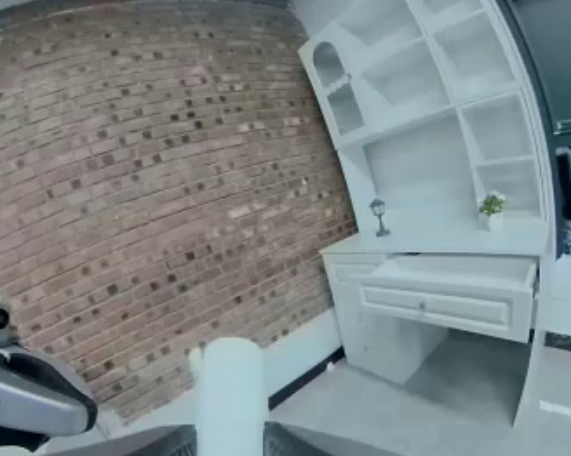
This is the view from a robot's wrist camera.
Can you tell how far the spot at pixel column 467, row 211 is from the camera (m)?

1.349

Point to any closed desk drawer.

column 448, row 300

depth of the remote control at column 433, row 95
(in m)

No remote control visible

Depth of the spot at pixel column 359, row 357 from the viewer (m)?

1.441

